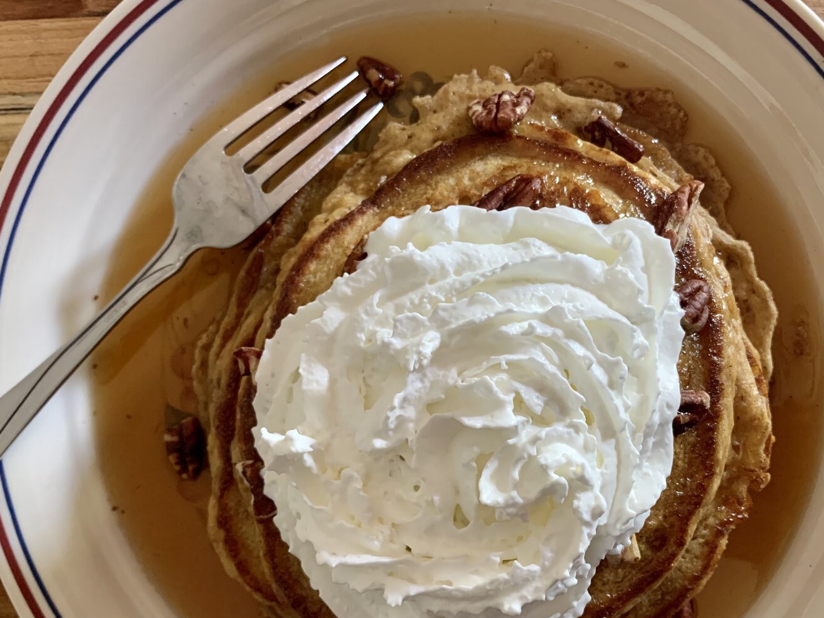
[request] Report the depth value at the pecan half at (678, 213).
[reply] 258 millimeters
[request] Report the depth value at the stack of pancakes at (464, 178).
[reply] 264 millimeters
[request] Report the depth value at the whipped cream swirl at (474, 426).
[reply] 209 millimeters
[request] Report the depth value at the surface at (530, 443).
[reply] 211 millimeters
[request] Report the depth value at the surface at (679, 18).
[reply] 283 millimeters
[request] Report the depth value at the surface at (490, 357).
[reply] 216 millimeters
